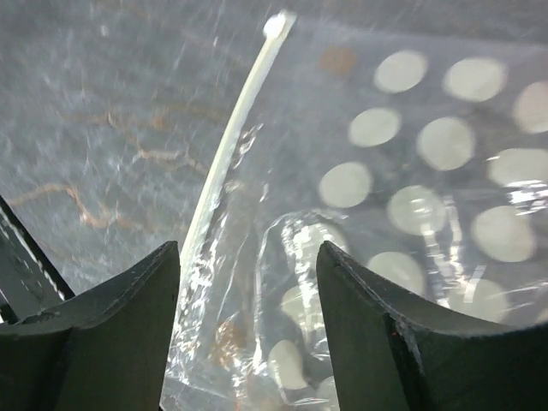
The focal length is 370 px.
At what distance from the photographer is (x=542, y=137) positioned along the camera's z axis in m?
0.229

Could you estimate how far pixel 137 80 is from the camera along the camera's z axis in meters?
0.290

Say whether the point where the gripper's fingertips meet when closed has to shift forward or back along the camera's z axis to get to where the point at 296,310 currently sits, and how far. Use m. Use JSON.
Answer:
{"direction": "forward", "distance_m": 0.086}

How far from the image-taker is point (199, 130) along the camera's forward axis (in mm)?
272

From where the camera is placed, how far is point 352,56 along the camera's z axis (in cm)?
26.1

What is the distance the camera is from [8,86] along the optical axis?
0.314m

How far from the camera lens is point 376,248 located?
0.232m

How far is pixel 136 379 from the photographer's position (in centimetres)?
9.0

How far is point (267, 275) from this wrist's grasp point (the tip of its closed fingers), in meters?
0.098

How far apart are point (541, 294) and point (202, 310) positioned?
0.198 metres

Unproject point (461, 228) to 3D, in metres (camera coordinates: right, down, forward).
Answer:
(0.107, 0.013, 0.218)

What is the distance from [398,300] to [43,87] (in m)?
0.340

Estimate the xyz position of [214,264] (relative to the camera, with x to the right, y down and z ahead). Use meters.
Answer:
(-0.041, 0.040, 0.250)

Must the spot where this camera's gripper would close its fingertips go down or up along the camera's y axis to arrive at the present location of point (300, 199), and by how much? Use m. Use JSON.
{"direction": "up", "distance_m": 0.021}

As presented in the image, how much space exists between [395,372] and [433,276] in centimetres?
16.3

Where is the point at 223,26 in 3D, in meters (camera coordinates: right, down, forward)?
(-0.040, -0.138, 0.285)

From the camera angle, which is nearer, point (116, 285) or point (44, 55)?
point (116, 285)

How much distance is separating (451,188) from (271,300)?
13.0cm

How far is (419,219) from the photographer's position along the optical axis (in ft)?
0.749

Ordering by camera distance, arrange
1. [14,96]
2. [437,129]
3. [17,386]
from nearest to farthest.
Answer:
[17,386] < [437,129] < [14,96]

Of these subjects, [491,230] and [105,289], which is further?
[491,230]

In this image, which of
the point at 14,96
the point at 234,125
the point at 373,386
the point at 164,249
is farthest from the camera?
the point at 14,96

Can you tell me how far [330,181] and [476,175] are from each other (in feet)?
0.282

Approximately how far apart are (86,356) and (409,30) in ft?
0.897

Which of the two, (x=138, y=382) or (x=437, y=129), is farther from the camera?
(x=437, y=129)

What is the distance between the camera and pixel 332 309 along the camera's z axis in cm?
12.2

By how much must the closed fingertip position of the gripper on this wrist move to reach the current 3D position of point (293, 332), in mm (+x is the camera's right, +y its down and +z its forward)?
(23, 63, 84)
